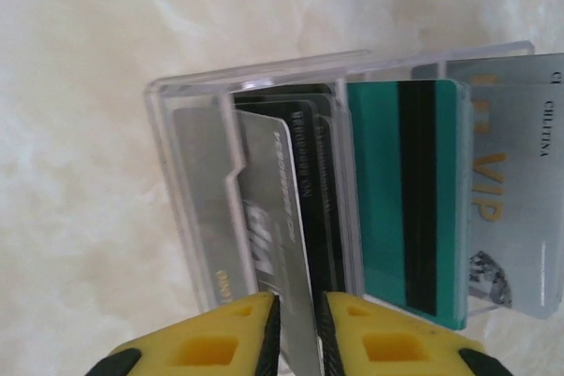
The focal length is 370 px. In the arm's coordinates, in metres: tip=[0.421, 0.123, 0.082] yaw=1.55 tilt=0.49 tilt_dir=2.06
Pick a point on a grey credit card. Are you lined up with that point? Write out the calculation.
Grey credit card: at (271, 214)
Going straight down, the gripper lands at: (268, 269)
Offset right in the image ≈ -0.001 m
Offset up in the image ≈ 0.020 m
Image right, in the arm's axes = (cos(yaw), sin(yaw)) = (cos(1.55), sin(1.55)) = (0.021, 1.000)
Image up, in the arm's axes = (-sin(yaw), cos(yaw)) = (-1.000, 0.021)
Move = offset right × image right + offset up × image up = -0.001 × (0.021, 1.000) + 0.020 × (-1.000, 0.021) = (-0.020, -0.001) m
Target = tip + move = (0.421, 0.123) + (-0.020, -0.001) = (0.401, 0.122) m
Length of the move = √((-0.020)² + (-0.001)²) = 0.02002 m
Lined up (within 0.02 m)? 0.02002 ≥ 0.02, so no
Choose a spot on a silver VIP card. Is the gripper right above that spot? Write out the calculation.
Silver VIP card: at (514, 195)
Going straight down, the gripper lands at: (268, 269)
Offset right in the image ≈ 0.084 m
Offset up in the image ≈ 0.019 m
Image right, in the arm's axes = (cos(yaw), sin(yaw)) = (cos(1.55), sin(1.55)) = (0.021, 1.000)
Image up, in the arm's axes = (-sin(yaw), cos(yaw)) = (-1.000, 0.021)
Move = offset right × image right + offset up × image up = 0.084 × (0.021, 1.000) + 0.019 × (-1.000, 0.021) = (-0.017, 0.084) m
Target = tip + move = (0.421, 0.123) + (-0.017, 0.084) = (0.404, 0.207) m
Length of the move = √((-0.017)² + 0.084²) = 0.086 m
Lined up (within 0.02 m)? 0.086 ≥ 0.02, so no
